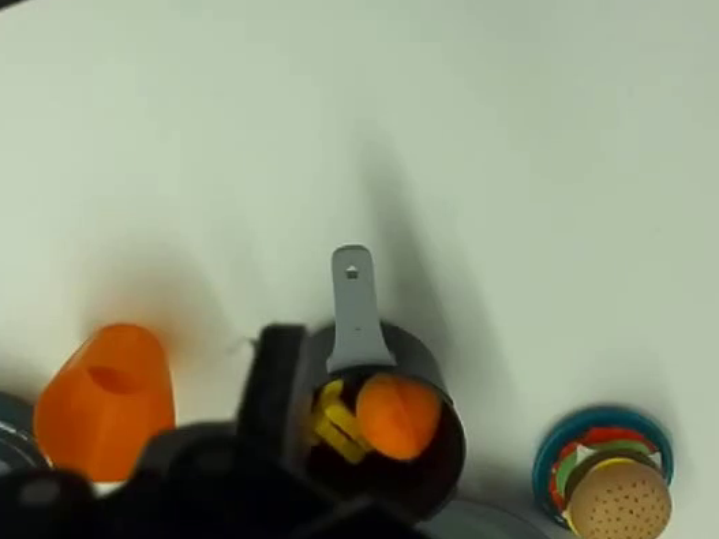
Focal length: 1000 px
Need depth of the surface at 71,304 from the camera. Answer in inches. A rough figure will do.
Close to 25 inches.

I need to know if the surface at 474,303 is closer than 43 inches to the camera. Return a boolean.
True

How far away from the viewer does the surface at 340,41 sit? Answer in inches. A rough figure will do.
It's 23 inches away.

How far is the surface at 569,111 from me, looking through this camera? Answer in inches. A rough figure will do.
Close to 24 inches.

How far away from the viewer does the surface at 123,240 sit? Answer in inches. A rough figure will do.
It's 24 inches away.

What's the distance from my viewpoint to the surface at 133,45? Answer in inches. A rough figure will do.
Looks like 23 inches.

